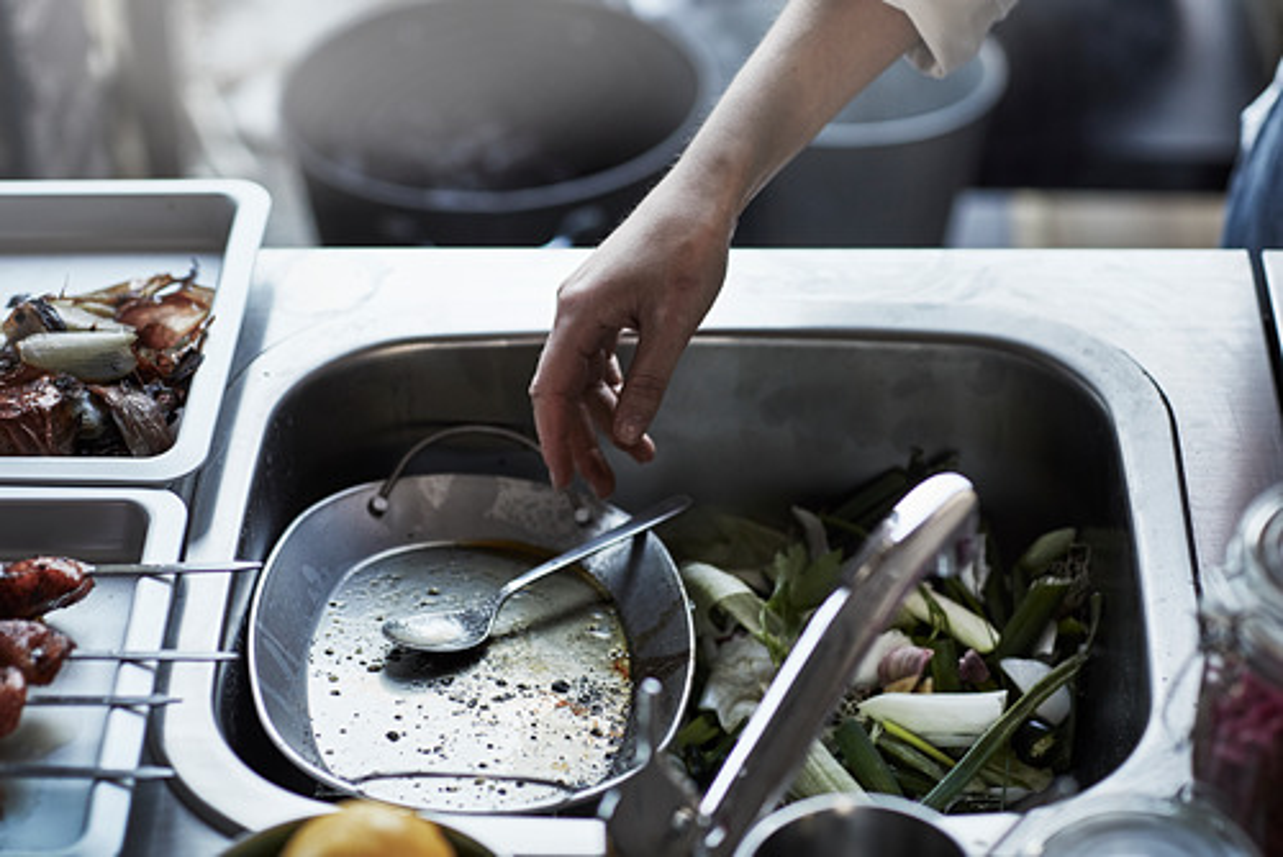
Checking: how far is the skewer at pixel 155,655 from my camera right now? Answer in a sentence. Measured from the camera, the skewer at pixel 155,655 is 1.40 m away.
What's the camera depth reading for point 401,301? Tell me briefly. Point 401,301 is at a depth of 1.72 m.
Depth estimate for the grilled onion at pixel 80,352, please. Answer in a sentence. In camera coordinates, the grilled onion at pixel 80,352 has a depth of 1.61 m.
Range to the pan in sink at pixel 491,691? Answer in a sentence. The depth of the pan in sink at pixel 491,691 is 1.52 m.
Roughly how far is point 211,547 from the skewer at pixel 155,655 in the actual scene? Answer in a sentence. The 3D distance between point 211,547 and the skewer at pixel 155,655 comes to 0.11 m.
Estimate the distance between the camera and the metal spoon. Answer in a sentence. The camera is separated from the metal spoon by 1.57 m.
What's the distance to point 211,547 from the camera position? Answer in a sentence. Relative to the camera, point 211,547 sits at a depth of 1.50 m.
